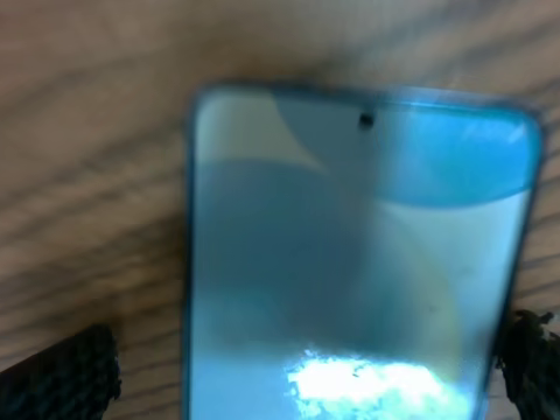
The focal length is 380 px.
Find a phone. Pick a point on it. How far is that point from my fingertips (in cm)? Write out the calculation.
Where the fingertips would meet: at (296, 345), depth ≈ 9.5 cm
Phone: at (362, 188), depth ≈ 8.2 cm
Forward = object depth − fingertip depth = 8.2 − 9.5 = -1.3 cm
Right of the fingertips ≈ 1.4 cm
Down from the fingertips ≈ -3.9 cm
Total distance = √(forward² + right² + down²) = √((-1.3)² + 1.4² + (-3.9)²) = 4.3 cm
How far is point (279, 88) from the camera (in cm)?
8.6
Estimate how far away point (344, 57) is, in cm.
8.4
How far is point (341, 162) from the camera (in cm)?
8.1
